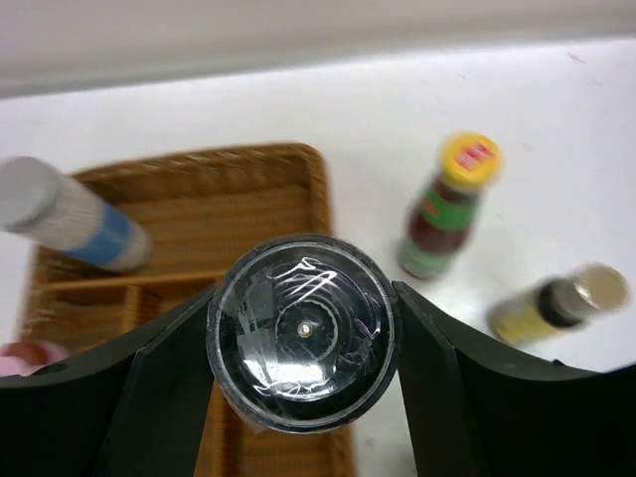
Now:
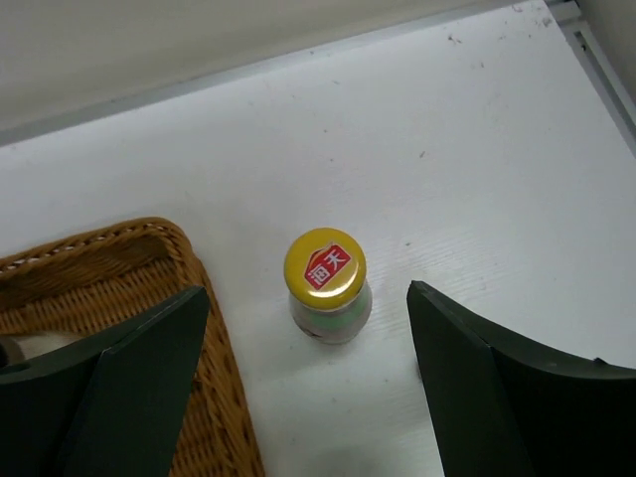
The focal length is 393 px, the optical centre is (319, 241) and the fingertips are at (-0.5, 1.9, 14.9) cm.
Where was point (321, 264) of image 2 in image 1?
[471, 155]
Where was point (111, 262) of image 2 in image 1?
[256, 176]
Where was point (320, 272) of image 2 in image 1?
[472, 161]
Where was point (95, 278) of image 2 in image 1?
[239, 188]
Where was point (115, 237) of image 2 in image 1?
[269, 153]
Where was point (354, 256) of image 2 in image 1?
[496, 155]
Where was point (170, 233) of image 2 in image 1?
[313, 156]
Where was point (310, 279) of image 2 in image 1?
[462, 163]
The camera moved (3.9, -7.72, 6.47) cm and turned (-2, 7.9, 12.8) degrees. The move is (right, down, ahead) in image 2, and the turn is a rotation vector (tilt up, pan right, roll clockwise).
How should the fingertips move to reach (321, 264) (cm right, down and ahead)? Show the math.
In image 1: (471, 155)
Lens distortion: small
Corrected for the turn = (471, 155) rotated by (2, -7.9, -12.8) degrees = (390, 119)
Parallax in y = 119 - 264 = -145 px
Pixels from centre = 119 - 241 = -122 px
Depth = (focal length × move down - pixels from centre × move ahead) / parallax = (393 × (-7.72) - (-122) × 6.47) / (-145) = (-3033.96 - (-789.34)) / (-145) = -2244.62 / (-145) = 15.5 cm
Right of the camera = (x - centre x) × depth / focal length = (321 - 319) × 15.5 / 393 = 0.1 cm
Down from the camera = (y - centre y) × depth / focal length = (264 - 241) × 15.5 / 393 = 0.9 cm
From the fingertips = (right, down, depth) - fingertips = (0.1, 0.9, 15.5) - (-0.5, 1.9, 14.9) = (0.6, -1.0, 0.6) cm
If I closed now, would that point be between the fingertips? maybe
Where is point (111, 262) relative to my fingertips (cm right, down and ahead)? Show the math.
In image 1: (256, 176)
Lens distortion: small
Corrected for the turn = (256, 176) rotated by (2, -7.9, -12.8) degrees = (184, 182)
Parallax in y = 182 - 262 = -80 px
Pixels from centre = 182 - 241 = -59 px
Depth = (focal length × move down - pixels from centre × move ahead) / parallax = (393 × (-7.72) - (-59) × 6.47) / (-80) = (-3033.96 - (-381.73)) / (-80) = -2652.23 / (-80) = 33.2 cm
Right of the camera ≈ -17.8 cm
Down from the camera ≈ 1.8 cm
From the fingertips = (right, down, depth) - fingertips = (-17.8, 1.8, 33.2) - (-0.5, 1.9, 14.9) = (-17.3, -0.1, 18.3) cm
If I closed now, would that point be between the fingertips? no
